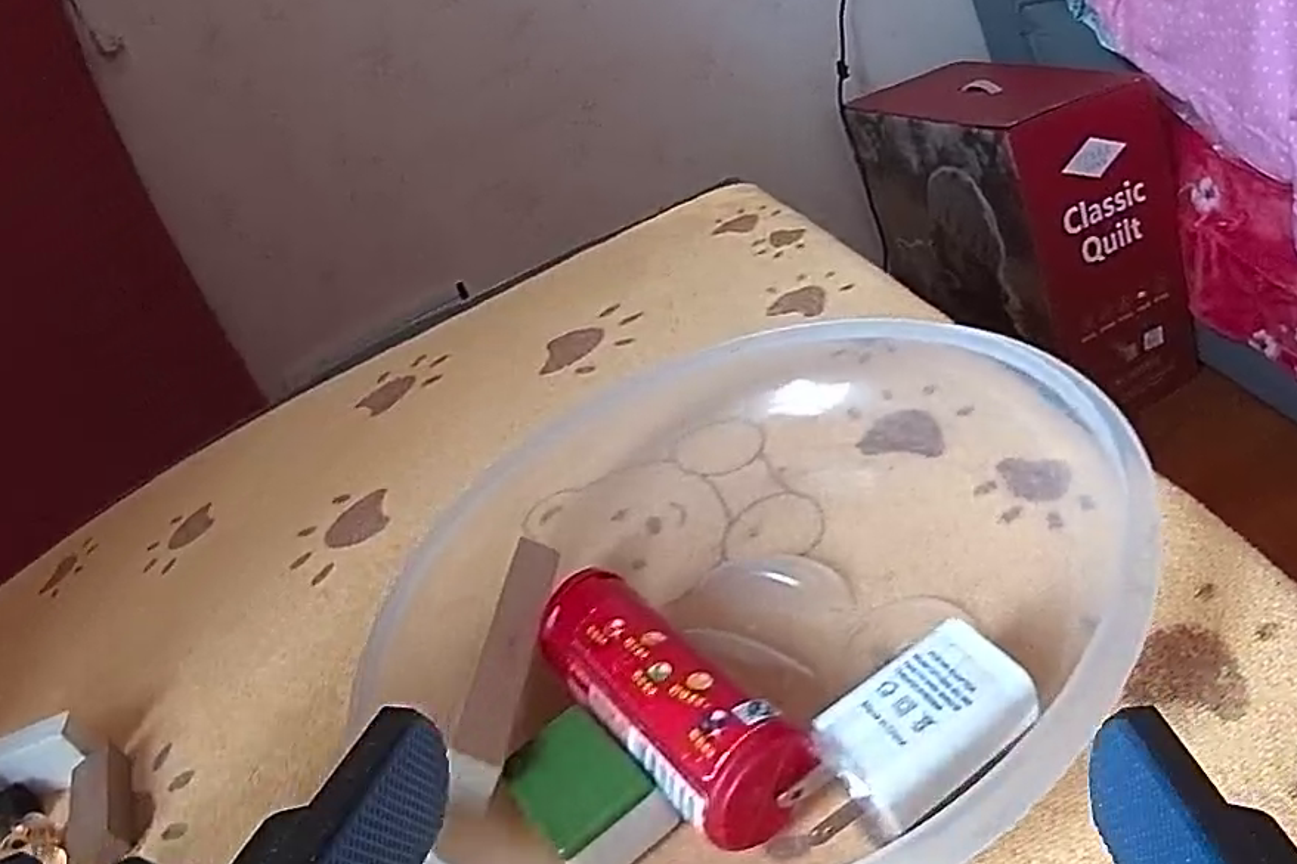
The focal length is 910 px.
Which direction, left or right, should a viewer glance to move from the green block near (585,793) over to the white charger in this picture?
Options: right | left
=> right
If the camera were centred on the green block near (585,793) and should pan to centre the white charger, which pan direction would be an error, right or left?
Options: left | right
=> left
